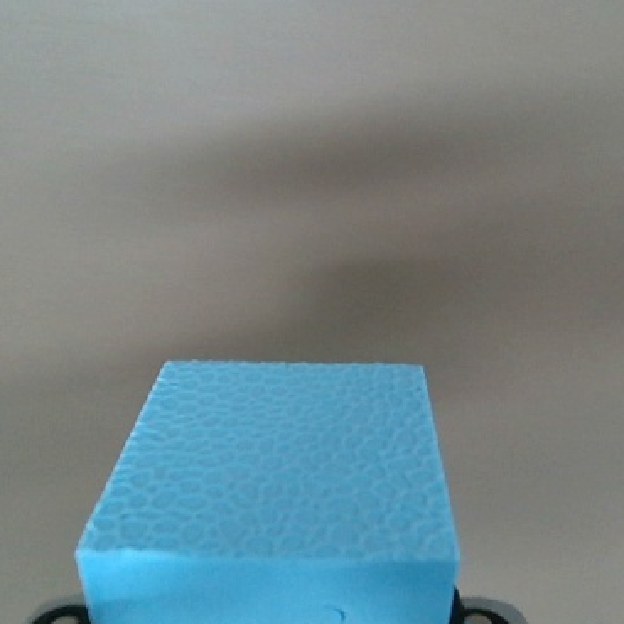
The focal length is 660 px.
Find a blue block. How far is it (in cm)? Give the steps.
Location: (267, 557)
Edges: (83, 535), (454, 535)
Size in the image = 454 - 83 = 371 px
Real size ≈ 6.1 cm
Distance from the camera = focal length · real size / size in the image = 660 · 6.1 / 371 = 10.9 cm
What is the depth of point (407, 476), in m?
0.120
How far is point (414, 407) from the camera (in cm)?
13.8
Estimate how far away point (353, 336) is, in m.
0.304
